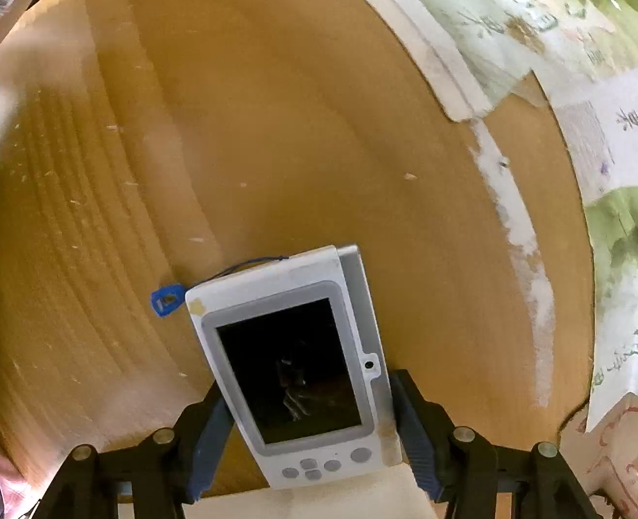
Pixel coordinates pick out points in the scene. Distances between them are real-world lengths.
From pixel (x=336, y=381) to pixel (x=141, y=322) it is 84 millimetres.
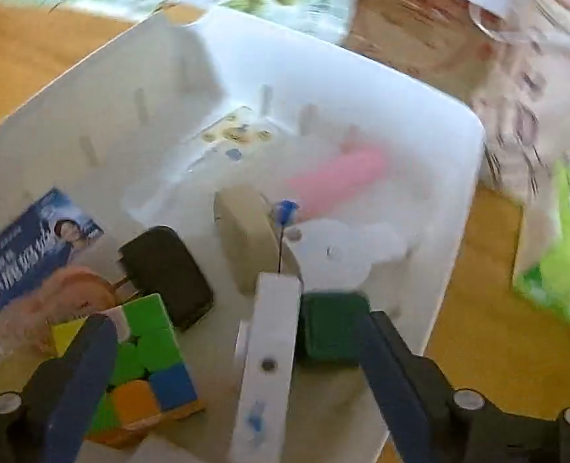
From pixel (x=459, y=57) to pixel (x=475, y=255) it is 191 millimetres.
